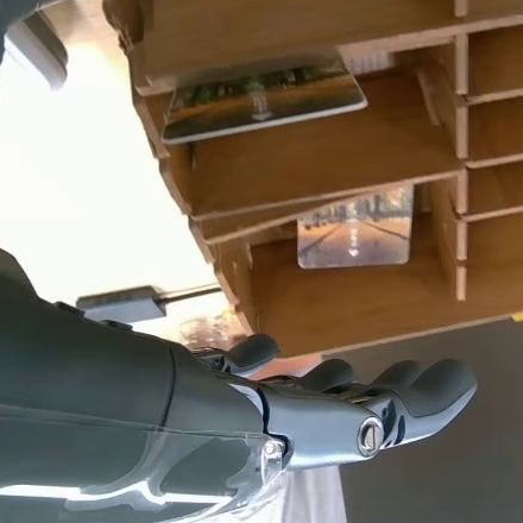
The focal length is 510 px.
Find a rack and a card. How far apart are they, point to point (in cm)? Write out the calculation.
Rack: at (503, 124), depth ≈ 20.7 cm
Card: at (357, 232), depth ≈ 25.4 cm
Gap in the image plane ≈ 7.1 cm
Depth gap = 25.4 − 20.7 = 4.7 cm
Straight-line distance = √(gap in the image plane² + depth gap²) = √(7.1² + 4.7²) = 8.5 cm
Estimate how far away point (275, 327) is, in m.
0.254
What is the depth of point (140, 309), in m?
0.489
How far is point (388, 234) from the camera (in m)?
0.256
